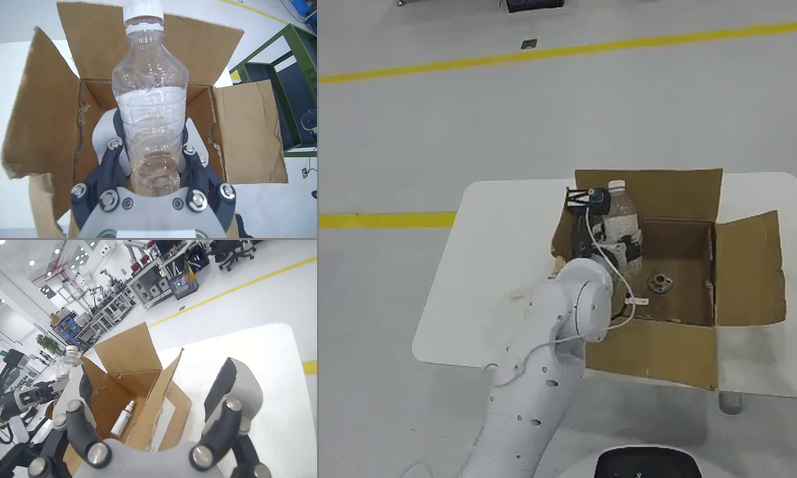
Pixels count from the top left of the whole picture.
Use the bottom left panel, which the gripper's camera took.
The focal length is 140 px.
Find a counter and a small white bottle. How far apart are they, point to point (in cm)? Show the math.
Counter: at (247, 352), depth: about 41.4 cm
Small white bottle: at (121, 418), depth: about 52.0 cm
Offset in the image plane: about 47.8 cm
Depth offset = 52.0 - 41.4 = 10.6 cm
Distance = sqrt(offset in the image plane^2 + depth offset^2) = sqrt(47.8^2 + 10.6^2) = 49.0 cm
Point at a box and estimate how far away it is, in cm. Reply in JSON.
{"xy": [130, 363], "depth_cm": 42.5}
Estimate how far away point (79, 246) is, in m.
6.607
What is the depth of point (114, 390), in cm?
57.0
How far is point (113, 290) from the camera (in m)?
5.429
